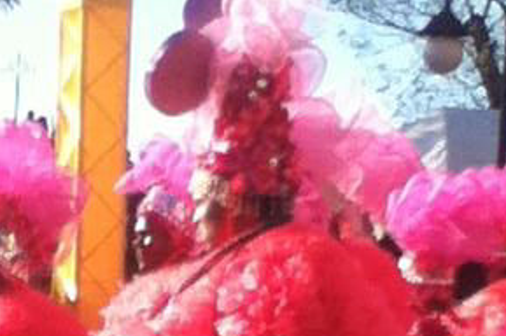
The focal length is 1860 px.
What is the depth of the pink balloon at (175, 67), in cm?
480.5
